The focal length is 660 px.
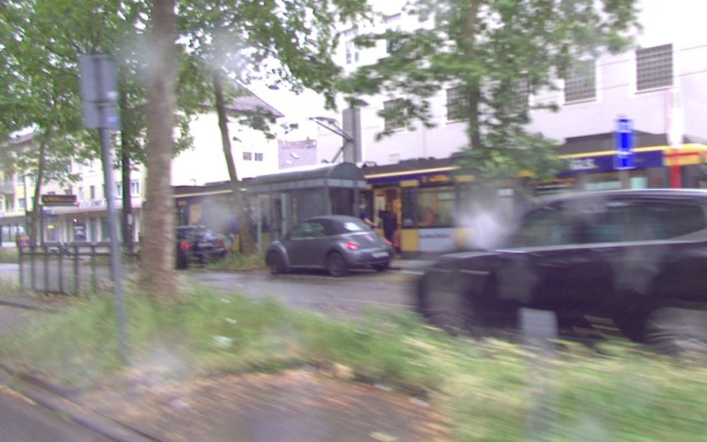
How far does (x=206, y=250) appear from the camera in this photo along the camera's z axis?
25.6 feet

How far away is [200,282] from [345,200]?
1496 cm

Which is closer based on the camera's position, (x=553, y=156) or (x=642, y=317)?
(x=642, y=317)

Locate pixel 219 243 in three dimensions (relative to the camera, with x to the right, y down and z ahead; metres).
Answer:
(-1.46, 0.24, 7.57)

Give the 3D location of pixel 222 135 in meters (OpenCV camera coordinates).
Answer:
(-10.89, -7.07, 58.07)

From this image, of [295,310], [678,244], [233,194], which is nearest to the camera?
[678,244]

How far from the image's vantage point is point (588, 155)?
15.7 metres

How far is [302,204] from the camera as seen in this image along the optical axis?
2065cm

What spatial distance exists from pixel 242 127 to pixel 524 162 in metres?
11.4

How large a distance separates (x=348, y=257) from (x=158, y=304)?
8740 millimetres

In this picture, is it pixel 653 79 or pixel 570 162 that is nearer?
pixel 570 162

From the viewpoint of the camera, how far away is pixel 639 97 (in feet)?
73.7

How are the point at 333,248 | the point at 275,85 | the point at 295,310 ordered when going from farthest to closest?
the point at 275,85
the point at 333,248
the point at 295,310

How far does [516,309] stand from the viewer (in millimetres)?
6839

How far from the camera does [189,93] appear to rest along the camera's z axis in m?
24.1

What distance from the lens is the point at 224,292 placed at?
7687 mm

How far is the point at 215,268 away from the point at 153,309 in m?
0.77

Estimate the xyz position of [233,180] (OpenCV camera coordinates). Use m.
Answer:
(-3.59, -1.22, 20.85)

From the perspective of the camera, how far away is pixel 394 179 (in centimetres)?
2067

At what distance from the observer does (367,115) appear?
3312 centimetres

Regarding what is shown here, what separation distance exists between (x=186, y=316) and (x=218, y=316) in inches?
13.3

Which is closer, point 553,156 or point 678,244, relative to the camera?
point 678,244

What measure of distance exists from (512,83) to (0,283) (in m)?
11.1
